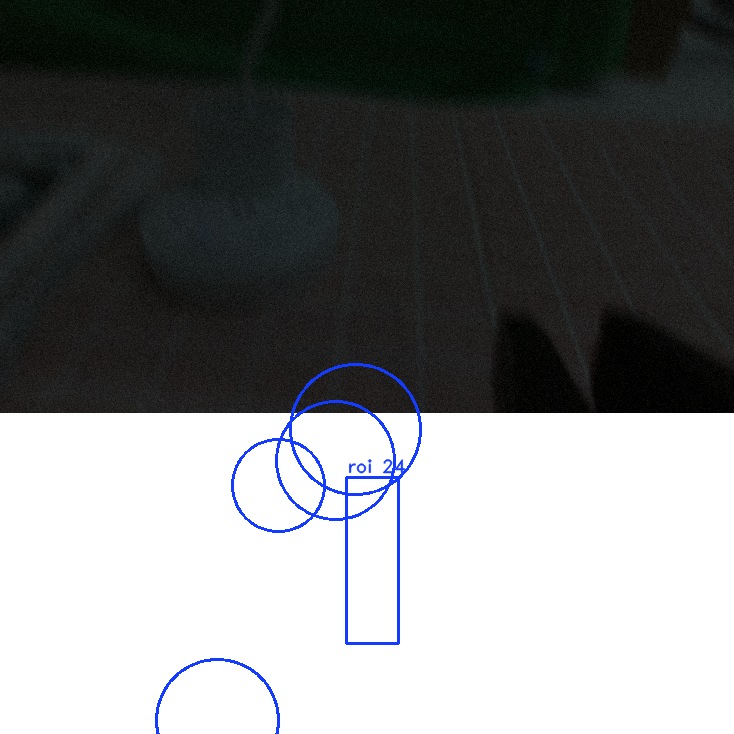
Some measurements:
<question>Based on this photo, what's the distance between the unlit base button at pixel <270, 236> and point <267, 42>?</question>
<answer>~32.9 centimetres</answer>
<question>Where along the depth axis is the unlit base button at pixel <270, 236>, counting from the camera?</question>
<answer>~33.8 centimetres</answer>
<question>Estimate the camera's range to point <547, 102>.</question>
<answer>~61.1 centimetres</answer>
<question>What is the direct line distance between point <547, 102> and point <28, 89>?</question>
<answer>~57.1 centimetres</answer>
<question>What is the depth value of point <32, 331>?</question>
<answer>~29.9 centimetres</answer>
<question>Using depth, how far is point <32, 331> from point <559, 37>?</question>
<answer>~57.1 centimetres</answer>
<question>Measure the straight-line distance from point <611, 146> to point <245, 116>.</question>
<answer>~37.4 centimetres</answer>
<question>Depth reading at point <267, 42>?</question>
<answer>~58.9 centimetres</answer>
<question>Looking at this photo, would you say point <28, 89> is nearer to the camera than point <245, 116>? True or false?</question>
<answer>false</answer>
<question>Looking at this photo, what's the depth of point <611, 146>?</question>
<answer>~53.1 centimetres</answer>
